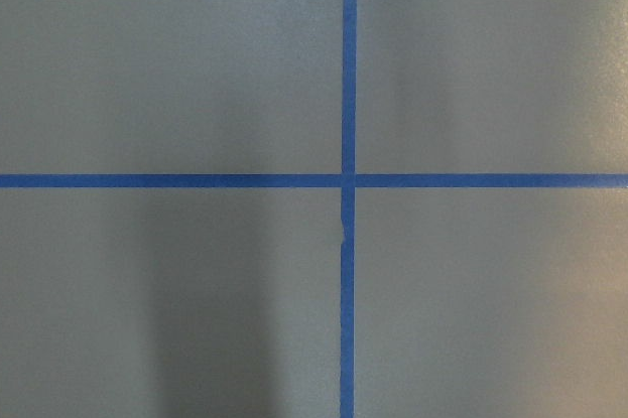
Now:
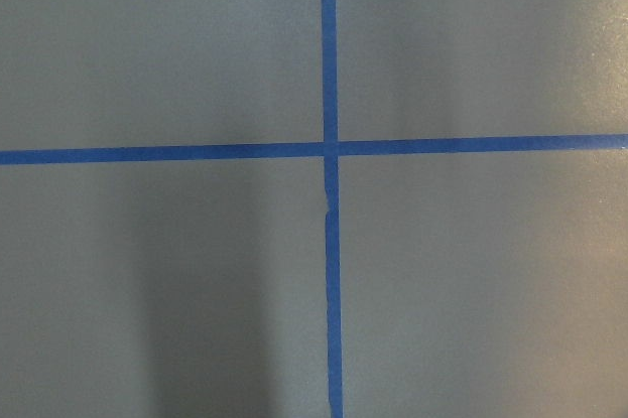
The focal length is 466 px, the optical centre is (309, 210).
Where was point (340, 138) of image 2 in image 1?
[357, 170]
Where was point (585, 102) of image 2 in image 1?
[592, 142]
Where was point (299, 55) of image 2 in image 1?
[320, 91]
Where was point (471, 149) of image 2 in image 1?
[482, 184]
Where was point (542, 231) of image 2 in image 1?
[550, 265]
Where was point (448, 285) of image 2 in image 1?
[458, 315]
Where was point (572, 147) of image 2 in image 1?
[579, 185]
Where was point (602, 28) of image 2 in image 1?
[609, 73]
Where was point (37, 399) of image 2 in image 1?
[56, 415]
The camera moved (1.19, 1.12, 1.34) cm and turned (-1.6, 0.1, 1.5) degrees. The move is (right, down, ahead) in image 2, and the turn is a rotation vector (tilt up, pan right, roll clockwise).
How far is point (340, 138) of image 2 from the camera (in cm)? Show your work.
Same point in image 1: (357, 170)
Lens distortion: small
Corrected for the turn = (357, 170) rotated by (1.6, -0.1, -1.5) degrees = (355, 156)
Shift in y = 156 - 138 = 18 px
Pixels from centre = 156 - 210 = -54 px
Depth = (focal length * move down - pixels from centre * move ahead) / shift = (466 * 1.12 - (-54) * 1.34) / 18 = (521.92 - (-72.36)) / 18 = 594.28 / 18 = 33.0 cm
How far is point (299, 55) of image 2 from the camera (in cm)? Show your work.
Same point in image 1: (320, 91)
Lens distortion: small
Corrected for the turn = (320, 91) rotated by (1.6, -0.1, -1.5) degrees = (316, 77)
Shift in y = 77 - 55 = 22 px
Pixels from centre = 77 - 210 = -133 px
Depth = (focal length * move down - pixels from centre * move ahead) / shift = (466 * 1.12 - (-133) * 1.34) / 22 = (521.92 - (-178.22)) / 22 = 700.14 / 22 = 31.8 cm
